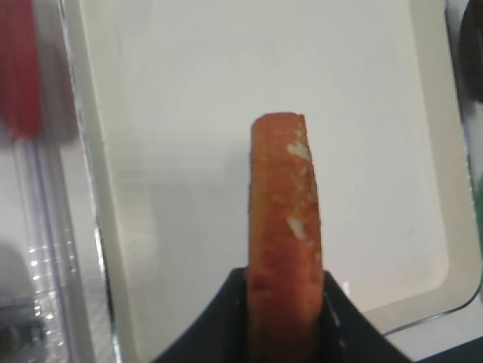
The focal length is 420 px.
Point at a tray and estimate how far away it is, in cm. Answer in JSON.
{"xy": [176, 77], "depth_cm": 25.8}
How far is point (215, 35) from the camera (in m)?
0.269
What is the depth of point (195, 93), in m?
0.262
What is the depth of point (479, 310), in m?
0.325
